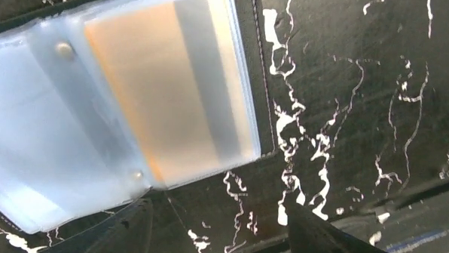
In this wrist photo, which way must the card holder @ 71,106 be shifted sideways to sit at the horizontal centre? right
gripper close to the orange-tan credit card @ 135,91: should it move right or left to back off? right
